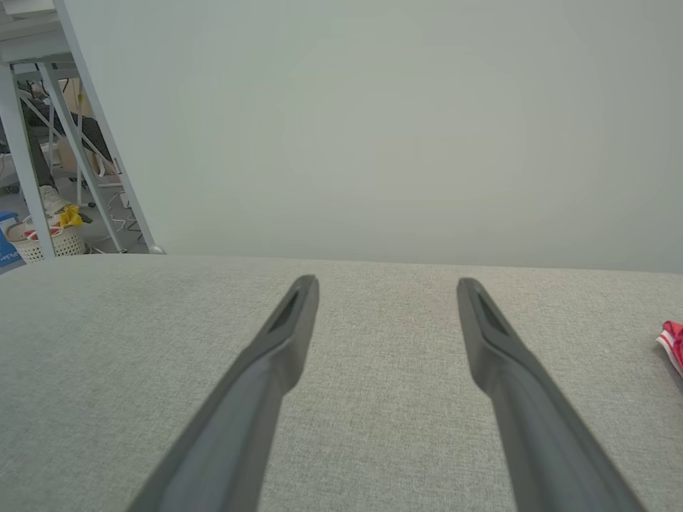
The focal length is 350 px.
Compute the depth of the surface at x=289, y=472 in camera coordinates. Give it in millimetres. I'd say 219 mm.
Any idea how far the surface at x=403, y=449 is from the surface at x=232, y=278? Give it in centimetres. Around 31.1 cm, point to point.
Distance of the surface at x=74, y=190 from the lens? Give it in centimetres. Looks like 250.4 cm.
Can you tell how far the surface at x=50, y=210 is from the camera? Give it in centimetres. About 150.4 cm from the camera.
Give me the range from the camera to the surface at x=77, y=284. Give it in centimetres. That's 48.7 cm.
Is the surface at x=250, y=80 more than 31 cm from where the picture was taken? yep
